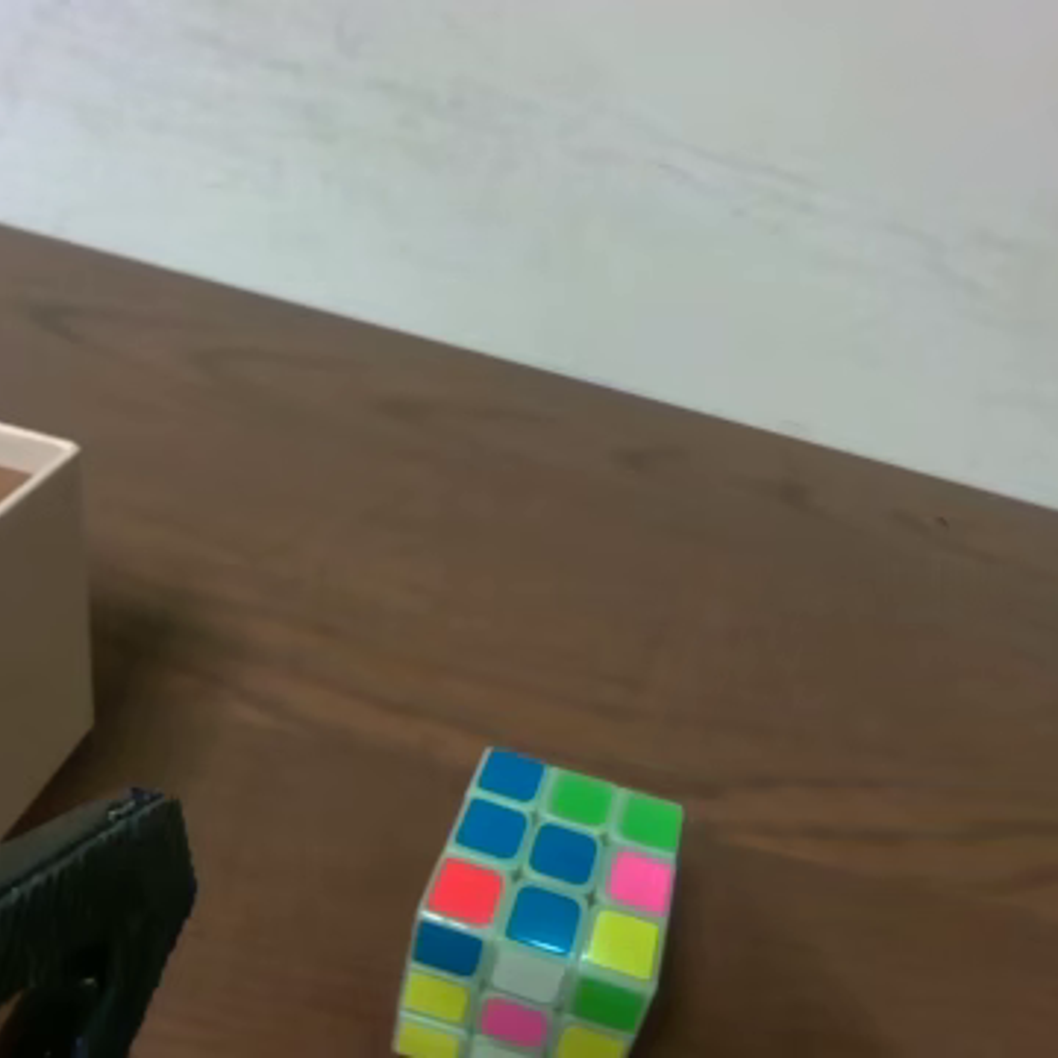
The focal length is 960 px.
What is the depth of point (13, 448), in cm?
24.3
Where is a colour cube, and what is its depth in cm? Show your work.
Position in the image: (539, 930)
Edges: (423, 896), (663, 944)
Size in pixels = √((663 − 423)² + (944 − 896)²) = 245 px
True size ≈ 5.6 cm
Depth = focal length × true size ÷ size in pixels = 960 × 5.6 ÷ 245 = 21.9 cm
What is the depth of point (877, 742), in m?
0.39
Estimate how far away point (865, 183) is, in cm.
53.2
